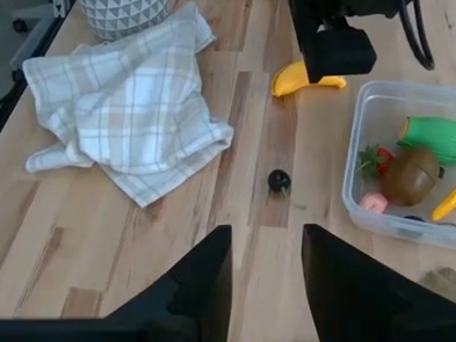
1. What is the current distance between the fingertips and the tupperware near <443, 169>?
0.371 m
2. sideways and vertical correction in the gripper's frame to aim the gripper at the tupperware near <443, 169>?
right by 0.216 m; down by 0.083 m
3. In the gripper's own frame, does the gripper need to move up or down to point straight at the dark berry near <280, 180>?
down
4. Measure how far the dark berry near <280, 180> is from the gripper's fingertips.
0.313 m
